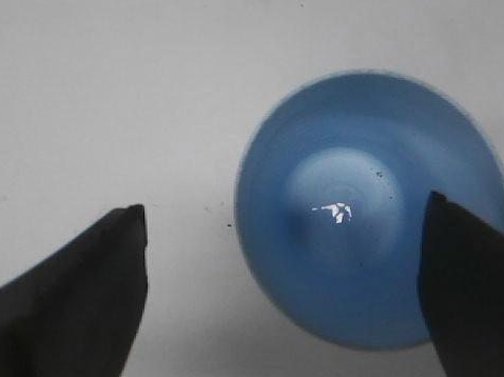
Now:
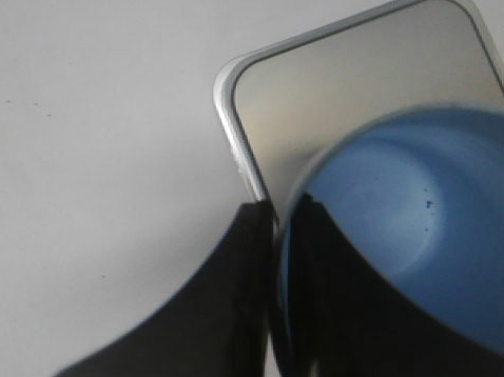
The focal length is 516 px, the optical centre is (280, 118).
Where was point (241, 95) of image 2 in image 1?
out of view
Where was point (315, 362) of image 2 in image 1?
on the gripper
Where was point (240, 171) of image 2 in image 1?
out of view
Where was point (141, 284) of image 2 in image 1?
out of view
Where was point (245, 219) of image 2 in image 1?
on the gripper
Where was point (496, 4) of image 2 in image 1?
out of view
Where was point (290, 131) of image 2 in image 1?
out of view
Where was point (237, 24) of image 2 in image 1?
out of view
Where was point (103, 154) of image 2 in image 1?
out of view
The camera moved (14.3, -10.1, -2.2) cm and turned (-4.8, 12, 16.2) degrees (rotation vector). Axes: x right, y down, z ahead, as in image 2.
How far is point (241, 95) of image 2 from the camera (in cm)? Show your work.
Match in image 1: out of view, so can't triangulate
Estimated depth ≈ 24.9 cm
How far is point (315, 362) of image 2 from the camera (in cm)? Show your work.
Match in image 1: it moves with the camera, so can't triangulate
Estimated depth ≈ 7.9 cm
